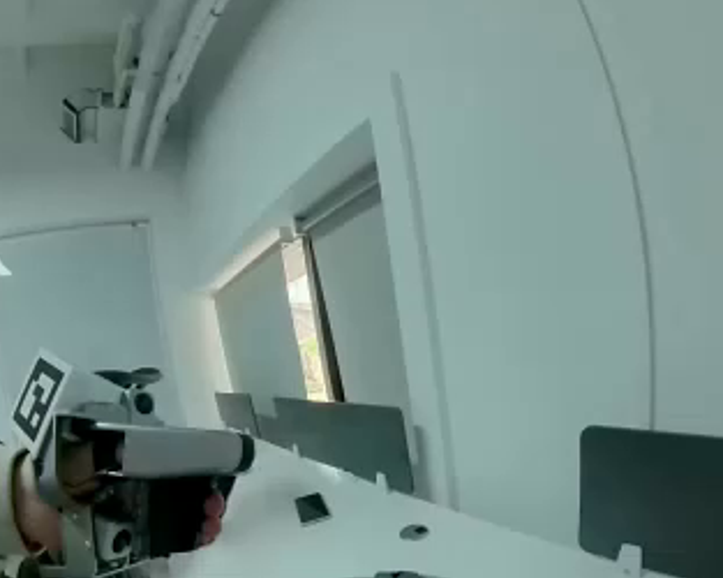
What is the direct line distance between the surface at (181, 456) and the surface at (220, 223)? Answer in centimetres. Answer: Just about 202.6cm.
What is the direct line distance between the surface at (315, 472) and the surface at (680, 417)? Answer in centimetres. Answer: Just about 104.8cm.
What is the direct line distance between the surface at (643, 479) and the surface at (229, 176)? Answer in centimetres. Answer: Just about 206.3cm.
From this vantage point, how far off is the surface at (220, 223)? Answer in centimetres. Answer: 201.8cm from the camera.
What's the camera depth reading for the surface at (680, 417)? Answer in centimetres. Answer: Looks like 40.7cm.
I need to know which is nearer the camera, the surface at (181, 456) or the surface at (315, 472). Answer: That's the surface at (181, 456).
